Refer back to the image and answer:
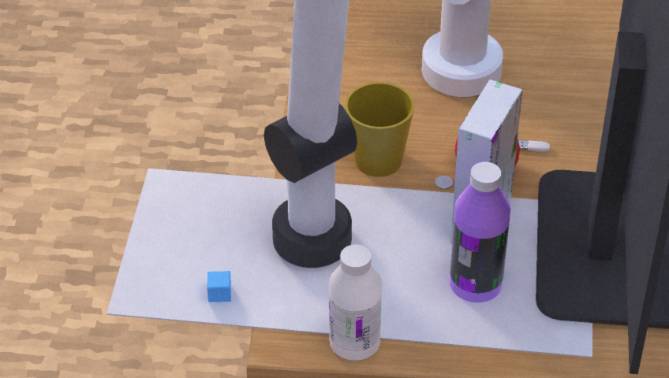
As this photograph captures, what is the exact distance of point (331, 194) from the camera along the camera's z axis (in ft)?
5.53

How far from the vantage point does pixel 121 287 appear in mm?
1709

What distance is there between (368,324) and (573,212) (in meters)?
0.31

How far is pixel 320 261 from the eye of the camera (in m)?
1.72

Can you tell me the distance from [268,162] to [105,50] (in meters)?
0.43

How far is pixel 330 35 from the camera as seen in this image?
1500 mm

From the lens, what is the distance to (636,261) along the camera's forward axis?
1502mm

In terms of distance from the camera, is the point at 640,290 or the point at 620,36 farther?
the point at 620,36

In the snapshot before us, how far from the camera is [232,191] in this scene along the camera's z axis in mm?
1810

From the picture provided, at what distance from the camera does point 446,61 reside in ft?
6.29

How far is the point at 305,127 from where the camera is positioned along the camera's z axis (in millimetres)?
1596

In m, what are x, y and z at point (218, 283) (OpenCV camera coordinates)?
(-0.122, 0.099, 1.680)

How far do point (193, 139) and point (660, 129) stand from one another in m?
1.49

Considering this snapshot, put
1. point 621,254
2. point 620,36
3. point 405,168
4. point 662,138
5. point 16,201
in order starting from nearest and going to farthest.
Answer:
point 662,138
point 620,36
point 621,254
point 405,168
point 16,201

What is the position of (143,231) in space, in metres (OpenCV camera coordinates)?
(-0.210, 0.047, 1.766)

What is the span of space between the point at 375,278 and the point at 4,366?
1019 millimetres

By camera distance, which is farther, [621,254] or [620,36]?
[621,254]
